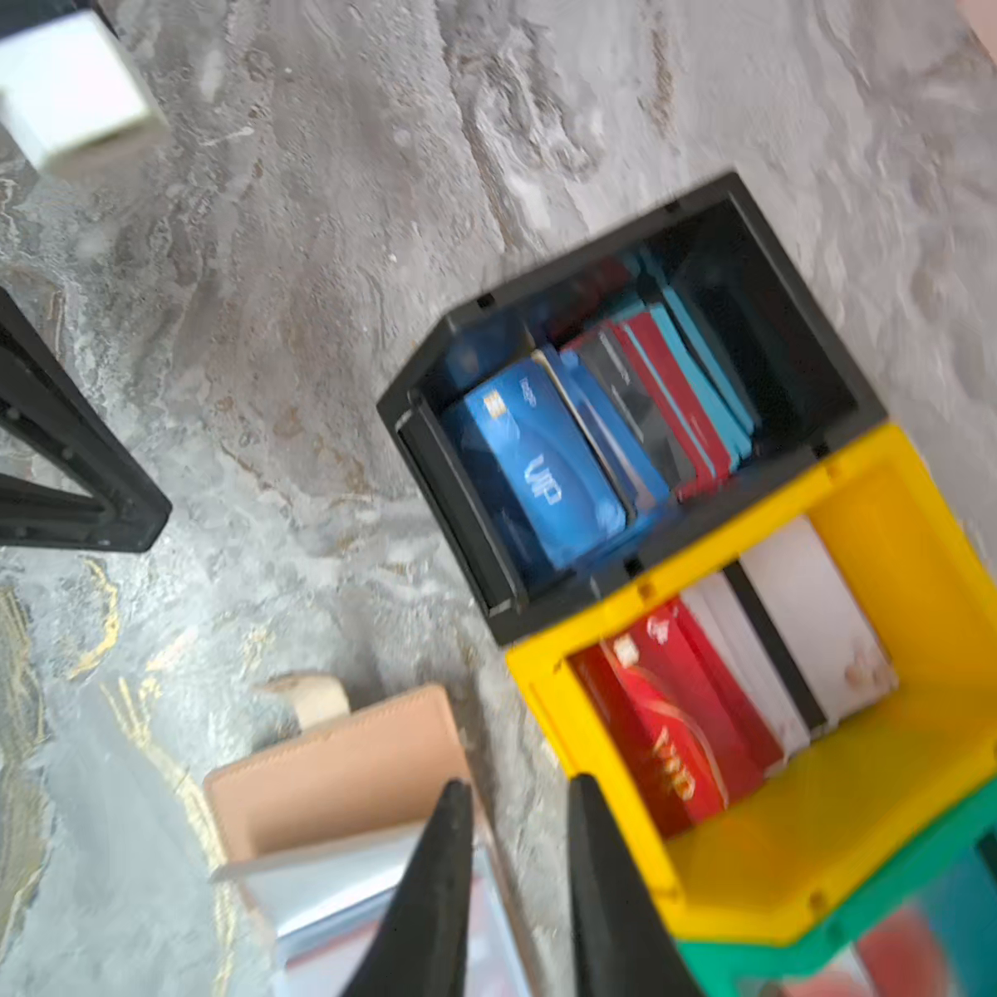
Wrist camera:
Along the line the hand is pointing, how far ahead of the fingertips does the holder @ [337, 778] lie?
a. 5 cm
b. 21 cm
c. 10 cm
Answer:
c. 10 cm
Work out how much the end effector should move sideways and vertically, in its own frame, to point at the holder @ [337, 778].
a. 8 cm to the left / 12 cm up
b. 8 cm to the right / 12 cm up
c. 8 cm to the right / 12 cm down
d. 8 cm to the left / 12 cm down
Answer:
d. 8 cm to the left / 12 cm down
